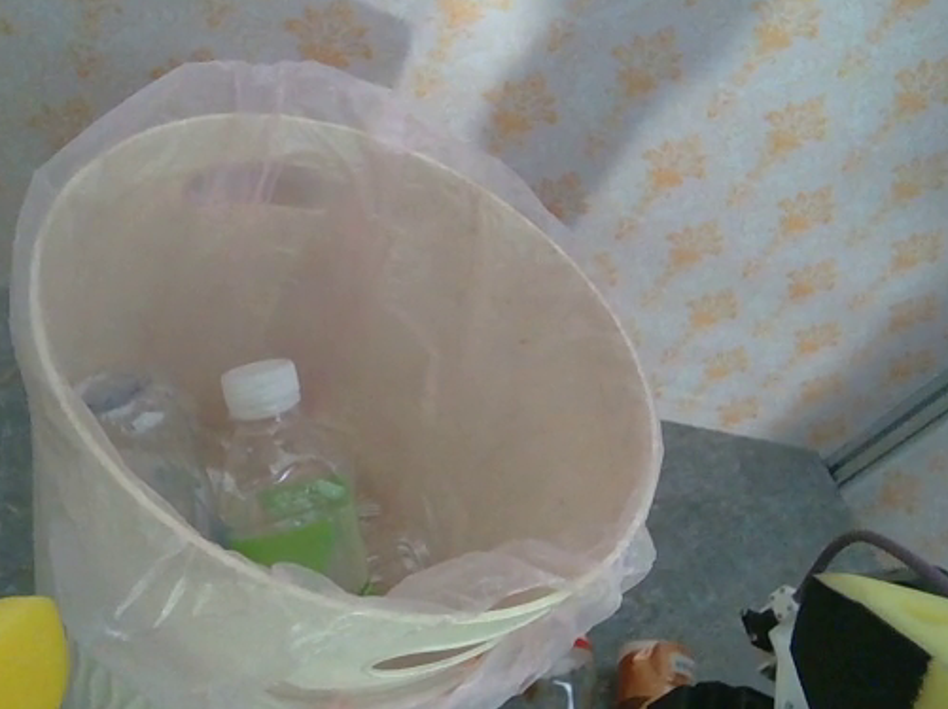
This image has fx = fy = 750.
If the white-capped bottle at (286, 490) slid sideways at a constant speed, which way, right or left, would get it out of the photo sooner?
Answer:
left
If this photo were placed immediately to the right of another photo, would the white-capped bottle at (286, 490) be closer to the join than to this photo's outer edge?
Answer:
yes
